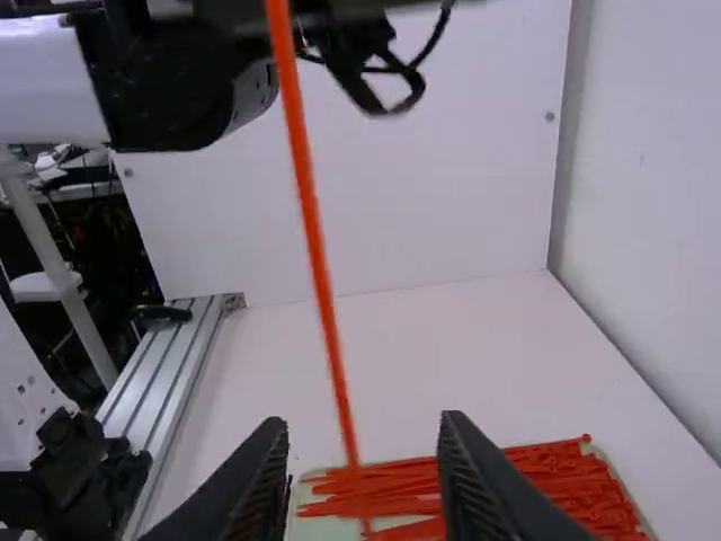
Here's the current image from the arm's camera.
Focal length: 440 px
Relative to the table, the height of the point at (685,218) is 23 centimetres.
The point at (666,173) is 27 centimetres above the table.
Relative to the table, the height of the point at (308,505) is 0 centimetres.
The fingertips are 40 centimetres off the table.
